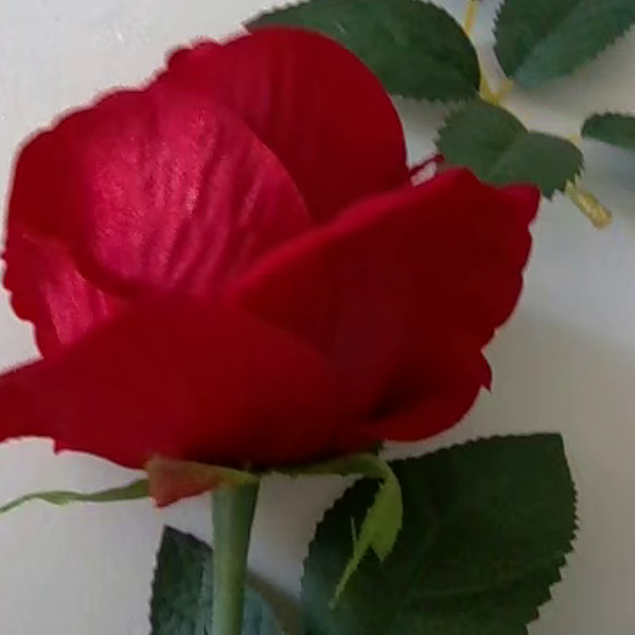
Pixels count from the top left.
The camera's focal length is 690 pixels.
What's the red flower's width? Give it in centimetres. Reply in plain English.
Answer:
About 7.8 centimetres.
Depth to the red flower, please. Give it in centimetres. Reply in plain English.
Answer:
Close to 8.8 centimetres.
